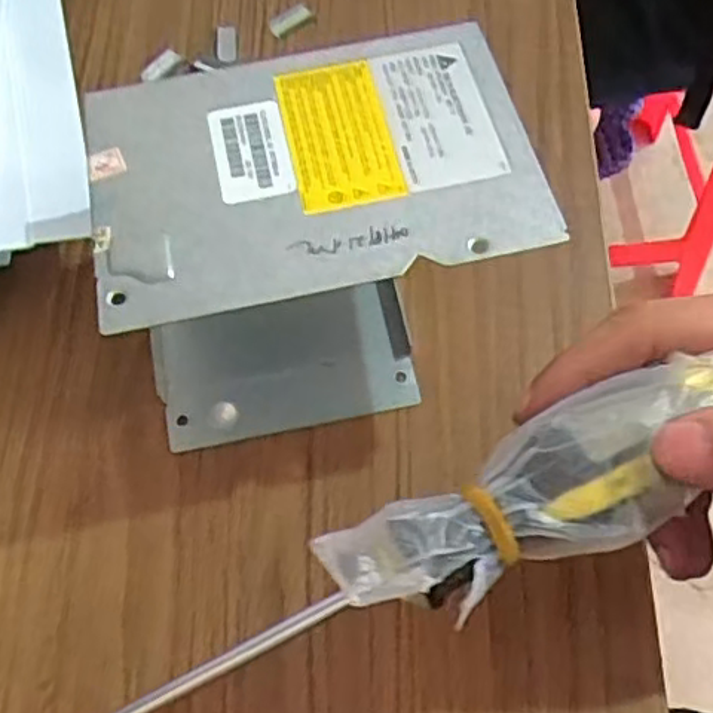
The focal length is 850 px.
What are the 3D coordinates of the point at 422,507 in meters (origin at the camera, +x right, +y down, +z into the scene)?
(0.019, 0.042, 0.237)

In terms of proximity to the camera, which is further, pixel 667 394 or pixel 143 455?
pixel 143 455

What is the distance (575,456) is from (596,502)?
0.045ft

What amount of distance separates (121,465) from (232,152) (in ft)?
0.43

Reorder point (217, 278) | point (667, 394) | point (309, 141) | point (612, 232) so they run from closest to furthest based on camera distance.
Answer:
1. point (667, 394)
2. point (217, 278)
3. point (309, 141)
4. point (612, 232)

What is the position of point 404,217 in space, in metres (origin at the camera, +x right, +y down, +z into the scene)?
(0.015, -0.044, 0.271)

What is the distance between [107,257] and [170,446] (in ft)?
0.31

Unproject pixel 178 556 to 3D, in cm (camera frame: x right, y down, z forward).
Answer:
(-6.7, 7.6, 31.9)

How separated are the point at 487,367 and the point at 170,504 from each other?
0.14m

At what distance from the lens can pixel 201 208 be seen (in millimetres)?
279

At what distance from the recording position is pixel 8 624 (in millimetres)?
308

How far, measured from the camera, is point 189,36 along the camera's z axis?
0.42 metres

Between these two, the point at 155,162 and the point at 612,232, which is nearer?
the point at 155,162

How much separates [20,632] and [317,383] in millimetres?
144

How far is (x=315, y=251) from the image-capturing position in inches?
10.48

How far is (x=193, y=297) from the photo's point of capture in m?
0.26

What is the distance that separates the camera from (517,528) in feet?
0.75

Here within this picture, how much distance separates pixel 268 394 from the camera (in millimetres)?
345

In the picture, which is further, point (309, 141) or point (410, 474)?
point (410, 474)

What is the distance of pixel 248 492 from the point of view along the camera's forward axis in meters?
0.33

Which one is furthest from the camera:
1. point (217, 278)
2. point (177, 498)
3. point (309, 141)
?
point (177, 498)

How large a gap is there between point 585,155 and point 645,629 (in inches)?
8.08

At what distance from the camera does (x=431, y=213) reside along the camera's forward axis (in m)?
0.27
